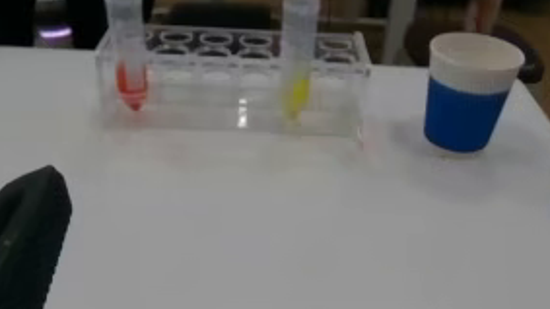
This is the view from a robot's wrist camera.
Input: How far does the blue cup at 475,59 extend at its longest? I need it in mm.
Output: 106 millimetres.
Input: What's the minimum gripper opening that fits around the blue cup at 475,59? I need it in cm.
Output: 6.4 centimetres.
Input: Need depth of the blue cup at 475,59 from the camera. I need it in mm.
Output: 560 millimetres.
